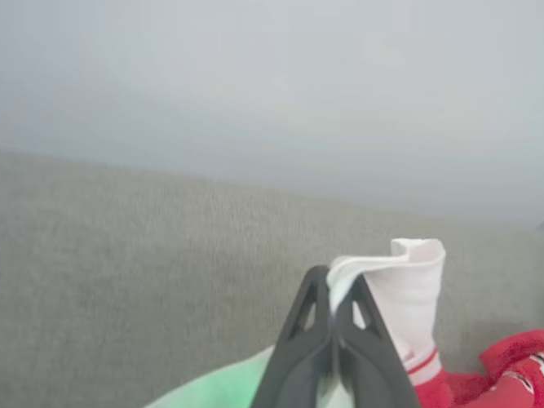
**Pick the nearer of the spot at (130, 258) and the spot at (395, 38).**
spot at (130, 258)

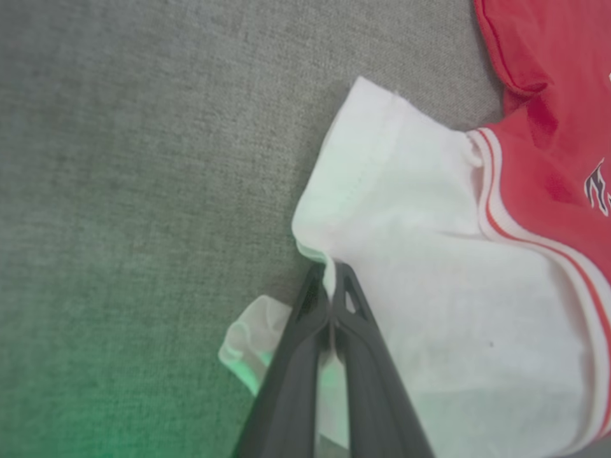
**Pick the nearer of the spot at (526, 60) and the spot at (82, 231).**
spot at (82, 231)

